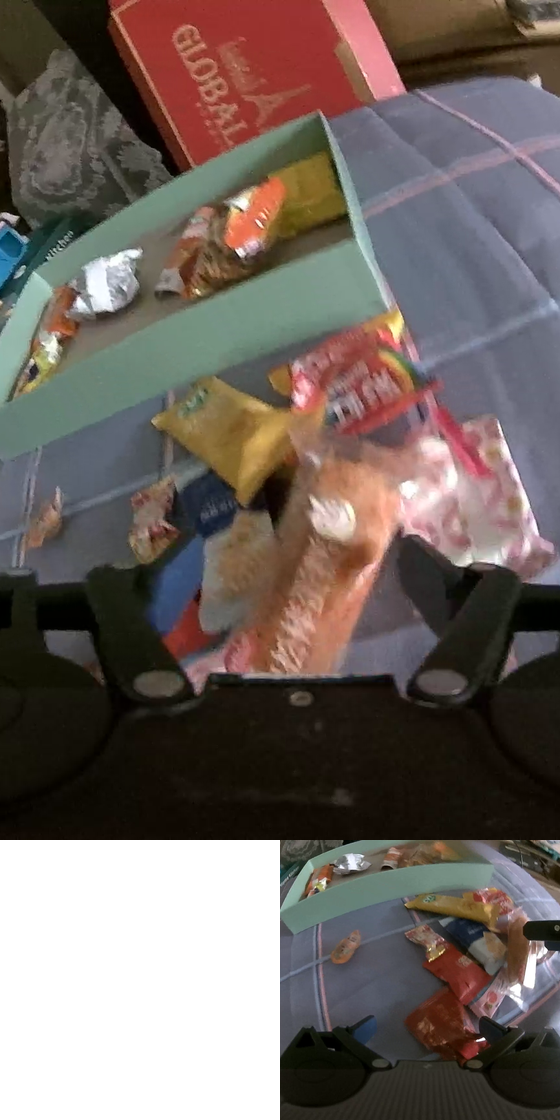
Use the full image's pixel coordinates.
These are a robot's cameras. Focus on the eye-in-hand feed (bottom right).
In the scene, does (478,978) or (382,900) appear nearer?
(478,978)

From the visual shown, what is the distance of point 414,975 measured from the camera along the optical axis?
18.8 centimetres

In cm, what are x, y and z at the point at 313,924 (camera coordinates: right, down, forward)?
(-18.5, -9.5, 22.2)

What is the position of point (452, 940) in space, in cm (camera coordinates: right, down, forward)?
(4.3, -5.3, 20.7)

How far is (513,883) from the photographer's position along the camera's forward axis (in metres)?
0.283

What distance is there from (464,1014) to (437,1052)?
4.9 centimetres

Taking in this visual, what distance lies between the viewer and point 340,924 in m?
0.222

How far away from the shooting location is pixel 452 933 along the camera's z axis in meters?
0.197

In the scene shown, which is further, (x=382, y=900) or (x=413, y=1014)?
(x=382, y=900)

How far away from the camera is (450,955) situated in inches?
7.41

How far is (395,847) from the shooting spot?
0.319 m

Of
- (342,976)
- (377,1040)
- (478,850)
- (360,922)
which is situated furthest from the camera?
(478,850)

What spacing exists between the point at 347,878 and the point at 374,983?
26.3cm

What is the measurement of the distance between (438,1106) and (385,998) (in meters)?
0.146

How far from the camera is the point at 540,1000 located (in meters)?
0.172

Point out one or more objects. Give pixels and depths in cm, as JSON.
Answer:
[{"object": "small orange candy", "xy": [345, 947], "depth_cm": 18.4}, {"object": "yellow pack", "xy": [460, 907], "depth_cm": 19.8}, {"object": "dark red pack", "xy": [438, 1025], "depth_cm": 15.6}, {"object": "pink pack", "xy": [488, 1002], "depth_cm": 16.5}, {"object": "mint green box", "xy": [386, 890], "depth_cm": 21.8}]

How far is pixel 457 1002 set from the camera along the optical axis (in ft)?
0.547

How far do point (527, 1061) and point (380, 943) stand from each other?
202 mm
